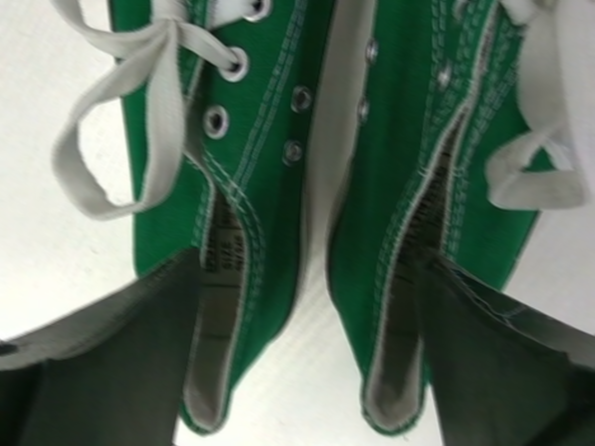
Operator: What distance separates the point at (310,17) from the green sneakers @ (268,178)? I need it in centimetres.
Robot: 4.9
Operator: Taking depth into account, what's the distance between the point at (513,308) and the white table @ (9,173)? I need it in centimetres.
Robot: 20.7
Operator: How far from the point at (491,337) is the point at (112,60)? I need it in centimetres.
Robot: 17.4
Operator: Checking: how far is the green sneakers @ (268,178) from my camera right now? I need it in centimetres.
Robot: 14.9
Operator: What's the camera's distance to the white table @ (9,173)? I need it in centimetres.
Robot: 21.5
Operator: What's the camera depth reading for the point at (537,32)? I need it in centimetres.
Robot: 10.7
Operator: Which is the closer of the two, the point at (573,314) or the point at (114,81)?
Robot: point at (114,81)
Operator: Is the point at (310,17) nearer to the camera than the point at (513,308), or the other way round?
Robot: point at (513,308)
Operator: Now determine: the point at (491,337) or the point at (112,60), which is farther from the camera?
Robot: point at (112,60)
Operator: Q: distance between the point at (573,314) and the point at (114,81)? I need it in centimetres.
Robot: 20.2
